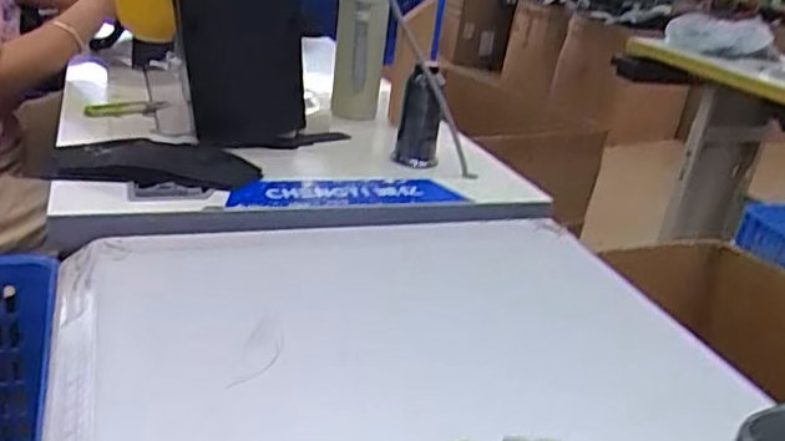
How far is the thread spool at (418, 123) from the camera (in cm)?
89.6
